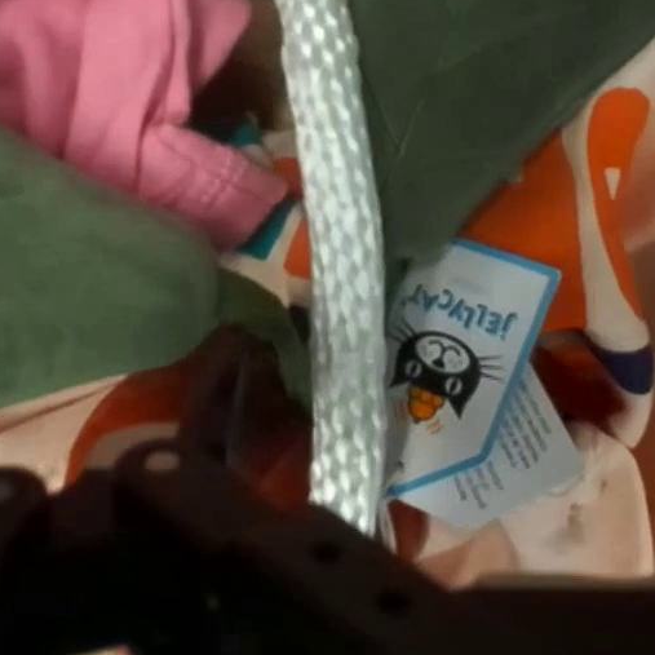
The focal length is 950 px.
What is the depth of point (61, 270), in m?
0.155
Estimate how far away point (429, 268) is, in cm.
18.9
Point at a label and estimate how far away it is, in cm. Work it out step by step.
Position in the image: (482, 452)
Edge pixels: (483, 247), (483, 522)
Span in pixels = 522 − 247 = 275 px
Real span ≈ 5.4 cm
Distance = focal length × real span / span in pixels = 950 × 5.4 / 275 = 18.7 cm
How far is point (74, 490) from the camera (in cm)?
11.6
